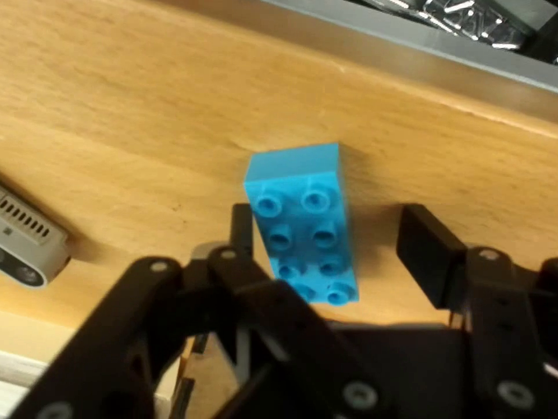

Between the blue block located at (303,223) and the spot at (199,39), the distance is 7.3 cm.
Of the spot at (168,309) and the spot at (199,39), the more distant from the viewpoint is the spot at (199,39).
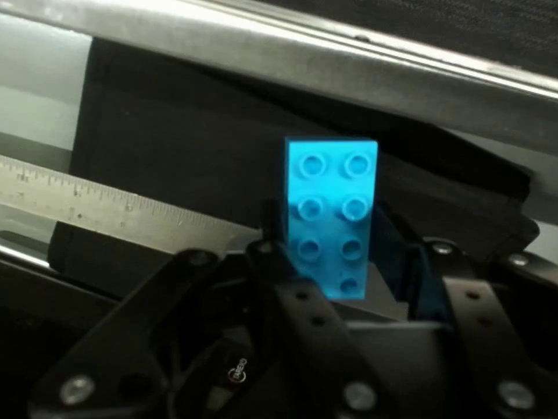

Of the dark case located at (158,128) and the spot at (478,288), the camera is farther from the dark case located at (158,128).
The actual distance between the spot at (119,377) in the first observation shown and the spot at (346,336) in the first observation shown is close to 4.7 cm.
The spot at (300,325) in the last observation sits 8.6 cm from the camera.
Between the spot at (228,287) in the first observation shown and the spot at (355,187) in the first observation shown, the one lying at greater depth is the spot at (355,187) in the first observation shown.
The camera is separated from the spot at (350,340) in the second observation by 8.0 cm.
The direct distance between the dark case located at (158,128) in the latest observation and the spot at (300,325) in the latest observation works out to 15.7 cm.
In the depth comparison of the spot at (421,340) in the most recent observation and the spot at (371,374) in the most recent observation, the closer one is the spot at (371,374) in the most recent observation.
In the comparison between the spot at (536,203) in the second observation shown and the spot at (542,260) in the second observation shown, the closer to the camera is the spot at (542,260) in the second observation shown.
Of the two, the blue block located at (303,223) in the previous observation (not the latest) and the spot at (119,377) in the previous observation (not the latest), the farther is the blue block located at (303,223) in the previous observation (not the latest).
